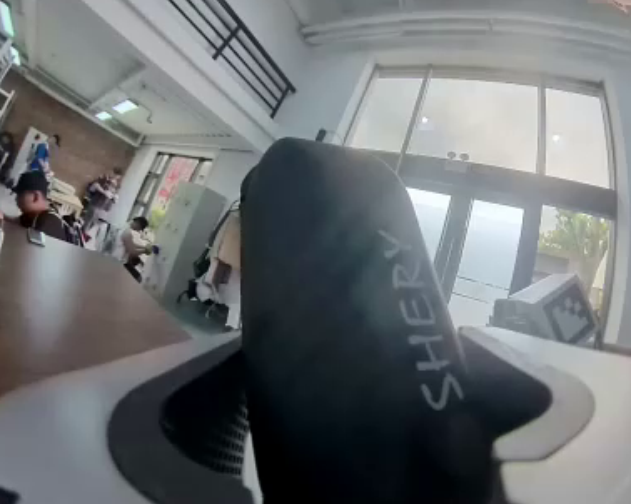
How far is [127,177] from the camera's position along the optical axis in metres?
6.317

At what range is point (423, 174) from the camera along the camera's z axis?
2709mm

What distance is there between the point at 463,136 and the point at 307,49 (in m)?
3.313

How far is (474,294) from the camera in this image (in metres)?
2.264

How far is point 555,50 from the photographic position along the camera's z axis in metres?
1.688

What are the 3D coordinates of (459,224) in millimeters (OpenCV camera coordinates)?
(1555, -261, 2431)

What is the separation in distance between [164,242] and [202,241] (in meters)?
0.642

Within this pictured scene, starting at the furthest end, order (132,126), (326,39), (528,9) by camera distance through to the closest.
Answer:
(132,126), (326,39), (528,9)

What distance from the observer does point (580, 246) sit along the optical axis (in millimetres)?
1747

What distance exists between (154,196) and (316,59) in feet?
16.200

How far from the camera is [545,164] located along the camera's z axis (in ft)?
6.513

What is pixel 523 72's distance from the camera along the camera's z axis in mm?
2179

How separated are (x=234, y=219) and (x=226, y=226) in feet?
0.440

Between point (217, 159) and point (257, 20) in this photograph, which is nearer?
point (257, 20)

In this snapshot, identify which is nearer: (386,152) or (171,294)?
(386,152)

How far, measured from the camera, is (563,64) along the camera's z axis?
1.683 m

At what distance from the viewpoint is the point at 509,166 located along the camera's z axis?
2.212 meters

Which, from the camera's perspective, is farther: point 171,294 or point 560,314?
point 171,294

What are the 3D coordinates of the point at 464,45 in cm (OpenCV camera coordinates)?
(202.8, -284.7, 237.3)

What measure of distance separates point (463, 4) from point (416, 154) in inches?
101.04

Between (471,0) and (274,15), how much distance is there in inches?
120.61

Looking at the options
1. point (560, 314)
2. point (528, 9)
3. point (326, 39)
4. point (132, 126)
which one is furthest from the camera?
point (132, 126)

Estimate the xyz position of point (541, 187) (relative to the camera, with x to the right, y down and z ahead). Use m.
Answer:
(2.410, -0.606, 1.983)
